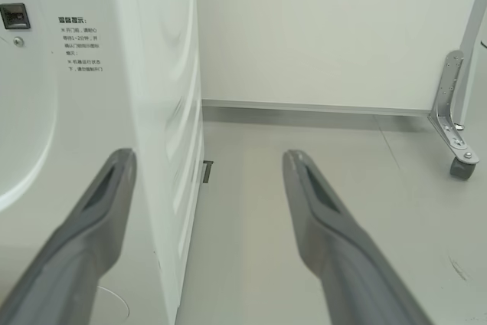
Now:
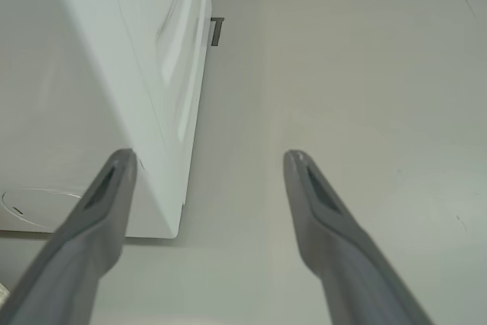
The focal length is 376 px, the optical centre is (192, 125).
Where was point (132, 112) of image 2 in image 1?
[159, 229]
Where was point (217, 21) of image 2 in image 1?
[208, 163]
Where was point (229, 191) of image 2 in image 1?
[214, 299]
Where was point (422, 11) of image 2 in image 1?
[362, 166]
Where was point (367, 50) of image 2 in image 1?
hidden
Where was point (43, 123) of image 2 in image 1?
hidden
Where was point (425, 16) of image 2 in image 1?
[364, 170]
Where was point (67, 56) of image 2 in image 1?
[133, 195]
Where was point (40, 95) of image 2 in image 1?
hidden
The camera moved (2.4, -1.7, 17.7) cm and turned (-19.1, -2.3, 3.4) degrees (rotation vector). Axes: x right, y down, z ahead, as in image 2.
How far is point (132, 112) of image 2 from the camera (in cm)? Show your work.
In image 1: (159, 229)
Lens distortion: small
Without the rotation = (159, 229) rotated by (19.1, 2.3, -3.4) degrees = (178, 102)
Parallax in x = 178 - 132 = 46 px
Pixels from centre = 178 - 192 = -14 px
Depth = (focal length * move right - pixels from centre * move ahead) / parallax = (376 * 2.4 - (-14) * 17.7) / 46 = (902.4 - (-247.8)) / 46 = 1150.2 / 46 = 25.0 cm
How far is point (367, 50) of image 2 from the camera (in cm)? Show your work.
In image 1: hidden, so can't triangulate
Depth: about 57.0 cm
